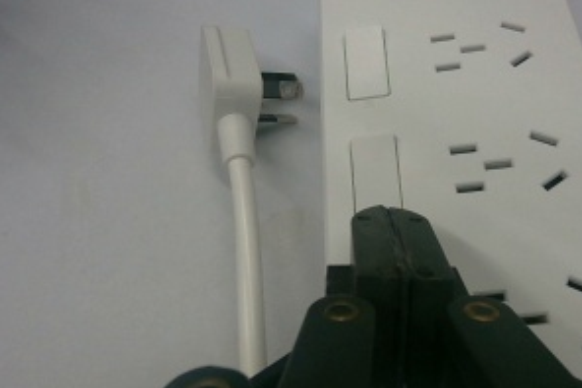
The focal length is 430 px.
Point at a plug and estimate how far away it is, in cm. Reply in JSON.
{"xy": [227, 65], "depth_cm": 13.7}
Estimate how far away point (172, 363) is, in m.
0.139
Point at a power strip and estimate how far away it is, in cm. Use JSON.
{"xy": [484, 101], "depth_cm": 13.1}
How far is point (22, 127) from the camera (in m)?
0.191
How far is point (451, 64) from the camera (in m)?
0.139
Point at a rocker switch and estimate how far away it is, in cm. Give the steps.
Pixel: (376, 170)
Edges: (353, 175), (398, 172)
Size in the image = √((398 − 353)² + (175 − 172)²) = 45 px
Actual size ≈ 1.3 cm
Distance from the camera = focal length × actual size ÷ size in the image = 430 × 1.3 ÷ 45 = 12.4 cm
